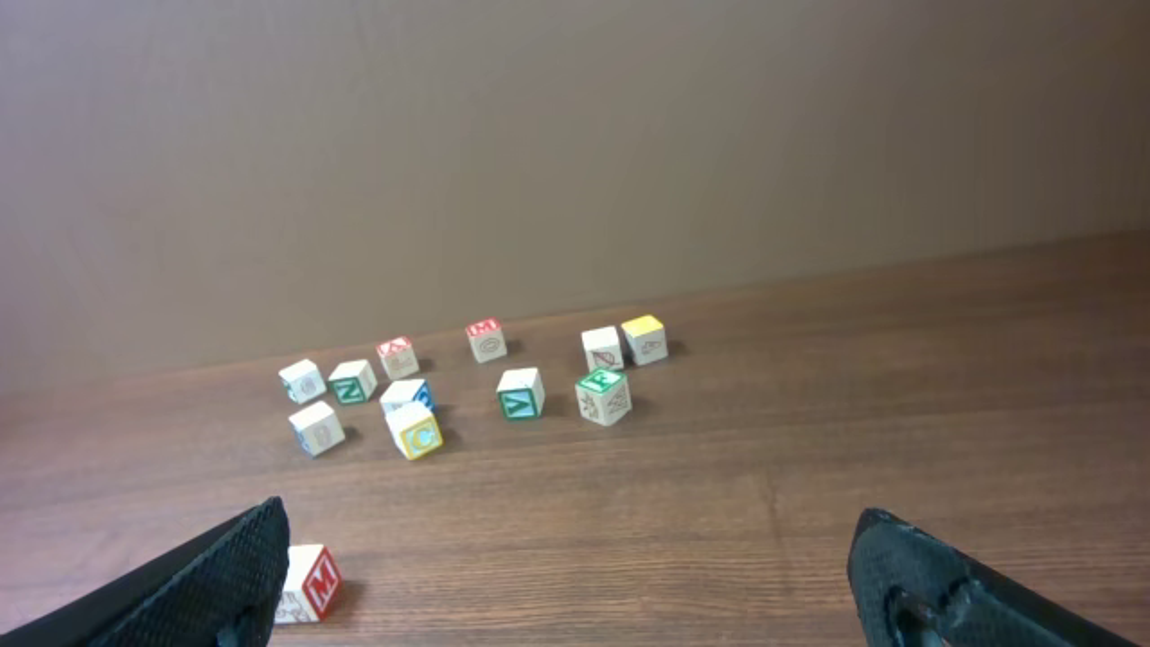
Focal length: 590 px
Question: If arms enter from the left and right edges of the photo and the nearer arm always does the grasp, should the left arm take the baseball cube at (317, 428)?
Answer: yes

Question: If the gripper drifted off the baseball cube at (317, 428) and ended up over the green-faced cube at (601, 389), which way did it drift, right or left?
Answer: right

